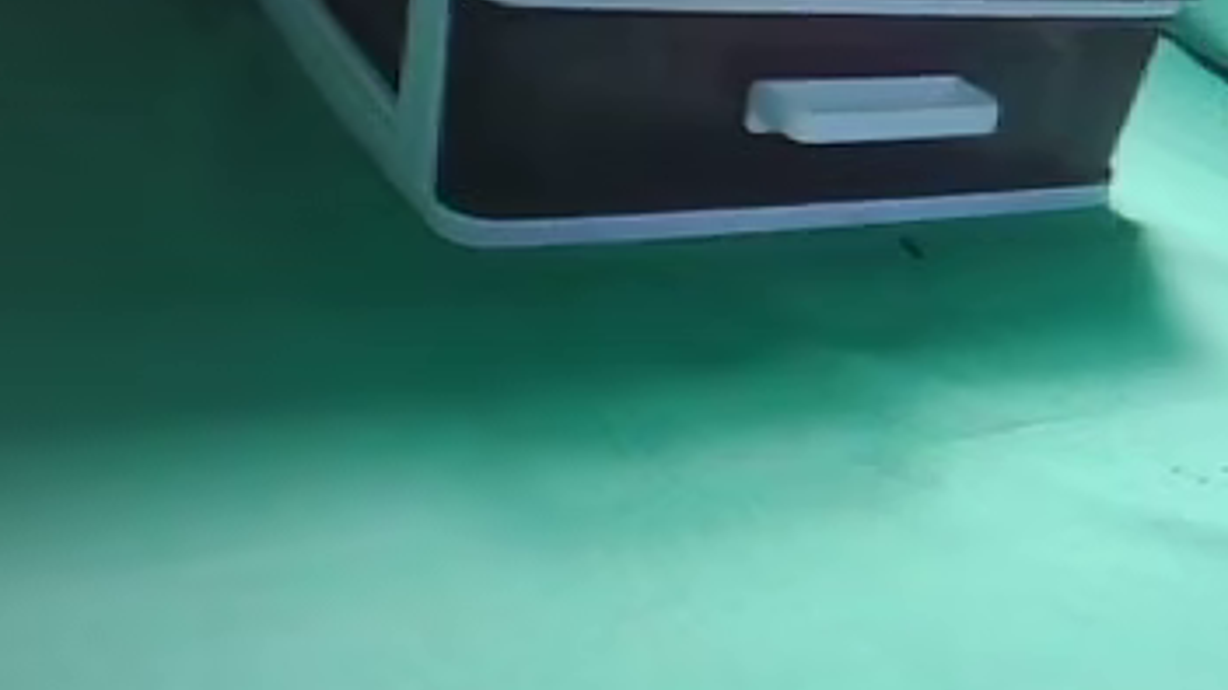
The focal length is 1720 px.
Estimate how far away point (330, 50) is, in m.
0.70
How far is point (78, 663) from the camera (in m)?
0.42
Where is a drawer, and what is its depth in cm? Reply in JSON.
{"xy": [579, 117], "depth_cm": 62.8}
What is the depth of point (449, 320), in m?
0.59
